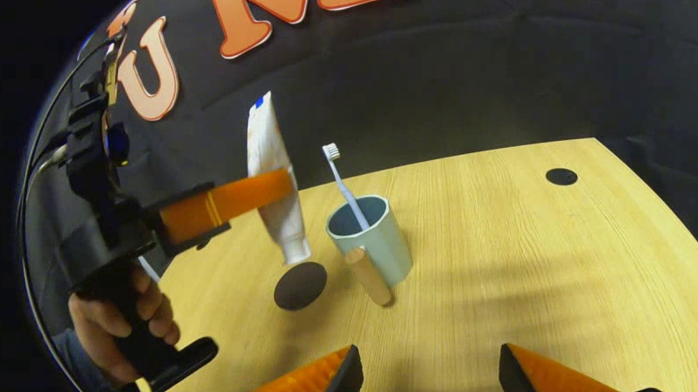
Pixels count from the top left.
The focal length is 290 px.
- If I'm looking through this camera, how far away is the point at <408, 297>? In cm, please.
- 28.0 centimetres.
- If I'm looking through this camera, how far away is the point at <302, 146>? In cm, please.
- 55.8 centimetres.
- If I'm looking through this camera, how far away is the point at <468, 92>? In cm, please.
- 40.5 centimetres.
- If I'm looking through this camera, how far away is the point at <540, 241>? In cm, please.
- 26.2 centimetres.
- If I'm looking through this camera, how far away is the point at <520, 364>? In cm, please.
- 8.8 centimetres.
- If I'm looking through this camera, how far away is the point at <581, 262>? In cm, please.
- 21.1 centimetres.
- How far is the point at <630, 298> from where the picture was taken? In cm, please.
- 14.5 centimetres.
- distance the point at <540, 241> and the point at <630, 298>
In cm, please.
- 13.3 centimetres.
